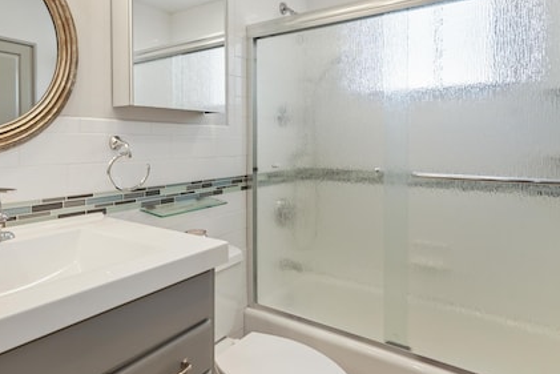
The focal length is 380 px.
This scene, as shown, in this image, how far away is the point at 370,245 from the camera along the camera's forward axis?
5.98 feet

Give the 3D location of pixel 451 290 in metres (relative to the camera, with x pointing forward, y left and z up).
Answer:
(1.69, -0.67, -0.40)

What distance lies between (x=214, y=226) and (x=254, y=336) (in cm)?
51

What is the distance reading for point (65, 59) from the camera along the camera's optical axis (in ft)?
3.49

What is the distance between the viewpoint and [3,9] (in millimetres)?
925

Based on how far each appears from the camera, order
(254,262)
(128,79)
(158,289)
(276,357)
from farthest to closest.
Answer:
(254,262) → (276,357) → (128,79) → (158,289)

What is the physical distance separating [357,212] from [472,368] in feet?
2.29

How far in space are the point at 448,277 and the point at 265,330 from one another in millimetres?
866

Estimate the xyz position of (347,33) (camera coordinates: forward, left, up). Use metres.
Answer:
(1.73, -0.30, 0.69)

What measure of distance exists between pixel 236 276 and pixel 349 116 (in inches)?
34.0

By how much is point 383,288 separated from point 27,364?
1501 mm

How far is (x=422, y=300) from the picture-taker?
5.70 ft

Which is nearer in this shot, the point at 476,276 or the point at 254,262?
the point at 476,276

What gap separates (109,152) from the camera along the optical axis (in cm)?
124

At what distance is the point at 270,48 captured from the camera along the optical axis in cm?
192

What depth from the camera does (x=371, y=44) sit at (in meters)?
1.68

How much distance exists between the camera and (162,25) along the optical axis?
133 cm

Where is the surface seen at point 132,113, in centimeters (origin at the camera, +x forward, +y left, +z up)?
(131, 53, 26)

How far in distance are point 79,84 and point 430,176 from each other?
138 cm

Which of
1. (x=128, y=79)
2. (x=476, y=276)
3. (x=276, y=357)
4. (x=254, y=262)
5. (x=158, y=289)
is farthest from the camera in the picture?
(x=254, y=262)

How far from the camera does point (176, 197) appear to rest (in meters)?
1.52

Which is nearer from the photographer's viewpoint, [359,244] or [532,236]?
[532,236]
